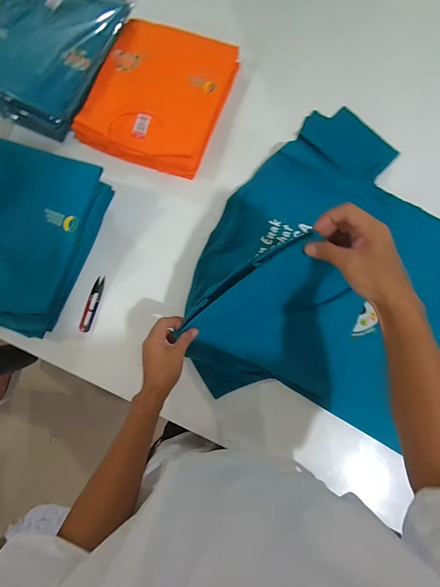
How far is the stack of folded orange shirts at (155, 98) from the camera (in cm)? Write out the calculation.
Endpoints: (183, 30), (129, 162)
Real span ≈ 32.5 cm
Span in pixels = √((183 − 129)² + (162 − 30)²) = 143 px
Focal length ≈ 300 px
Depth = focal length × real span ÷ span in pixels = 300 × 32.5 ÷ 143 = 68.2 cm
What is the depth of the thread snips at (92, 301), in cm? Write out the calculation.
Endpoints: (102, 277), (82, 332)
Real span ≈ 12.6 cm
Span in pixels = √((102 − 82)² + (332 − 277)²) = 59 px
Depth = focal length × real span ÷ span in pixels = 300 × 12.6 ÷ 59 = 64.1 cm
